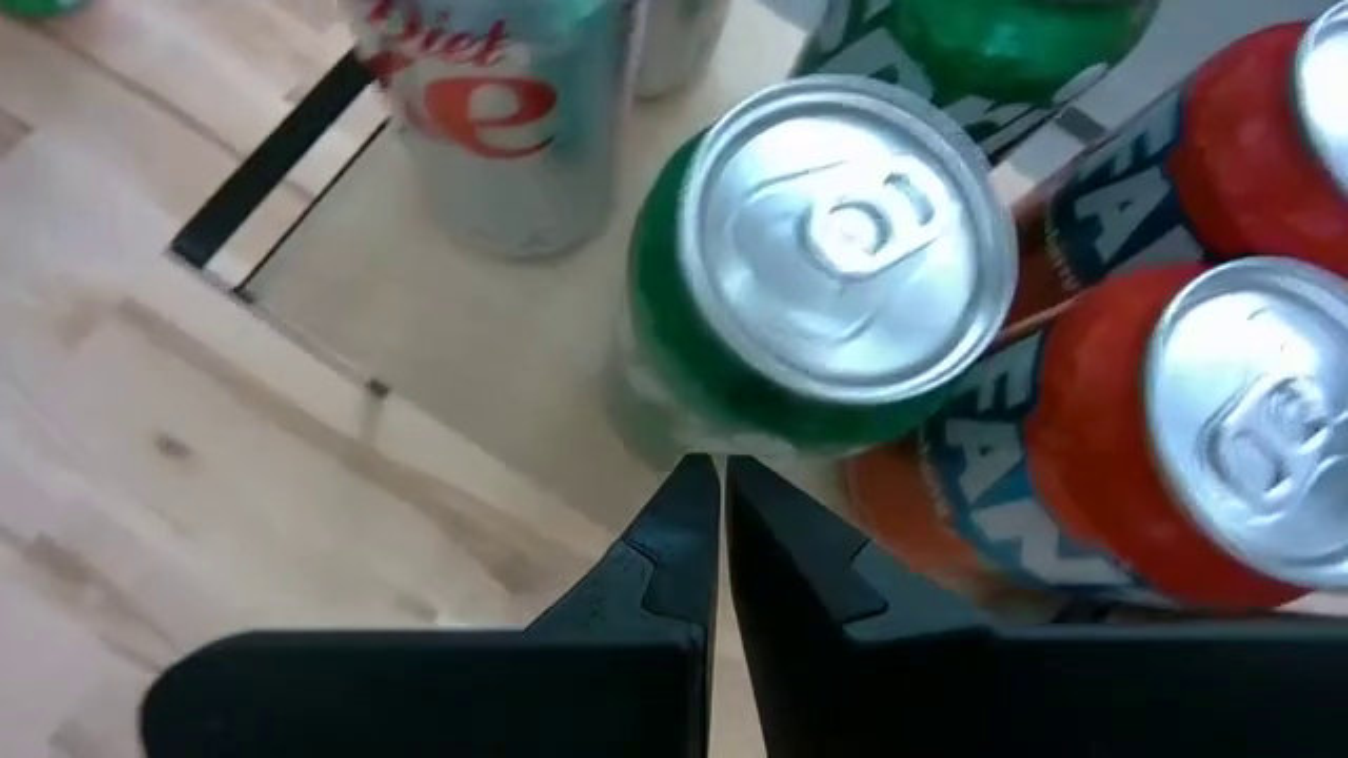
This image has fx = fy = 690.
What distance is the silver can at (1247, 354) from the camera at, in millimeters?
about 114 mm
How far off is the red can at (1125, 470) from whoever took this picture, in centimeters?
about 11.4 cm
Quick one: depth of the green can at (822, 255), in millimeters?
about 102 mm
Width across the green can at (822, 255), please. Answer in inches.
about 2.4 in
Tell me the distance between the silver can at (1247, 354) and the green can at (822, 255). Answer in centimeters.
about 7.7 cm
